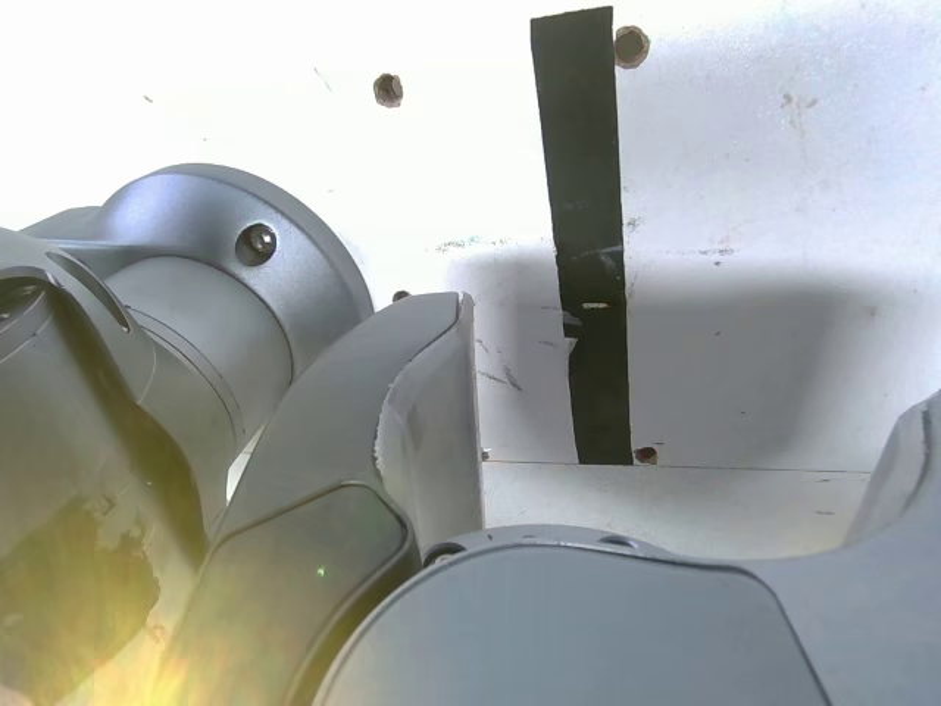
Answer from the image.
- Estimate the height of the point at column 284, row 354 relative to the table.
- It's 2.6 cm up.
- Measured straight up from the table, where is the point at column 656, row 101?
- Its height is 0.0 cm.
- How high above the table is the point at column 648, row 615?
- It's 13.2 cm up.
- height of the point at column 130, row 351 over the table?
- It's 7.4 cm up.
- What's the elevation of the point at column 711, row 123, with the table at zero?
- It's 0.0 cm up.
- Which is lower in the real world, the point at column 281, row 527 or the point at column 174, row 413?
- It's the point at column 174, row 413.
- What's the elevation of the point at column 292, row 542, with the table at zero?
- Its height is 12.7 cm.
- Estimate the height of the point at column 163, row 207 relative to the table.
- Its height is 1.6 cm.
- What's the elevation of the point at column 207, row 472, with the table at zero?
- It's 7.3 cm up.
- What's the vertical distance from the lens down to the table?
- The camera is at 16.5 cm.
